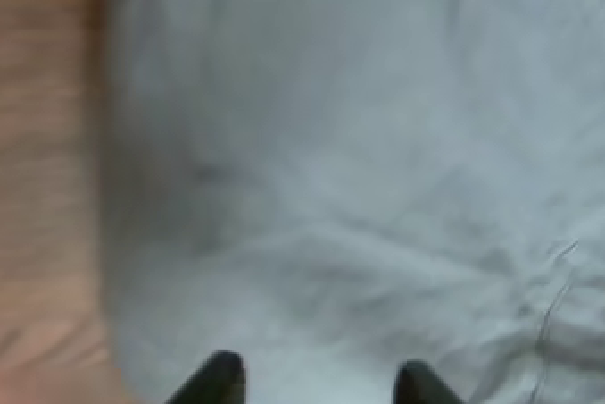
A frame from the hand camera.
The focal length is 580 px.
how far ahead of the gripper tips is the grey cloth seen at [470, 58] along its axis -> 148 millimetres
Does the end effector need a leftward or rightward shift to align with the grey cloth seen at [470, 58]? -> Right
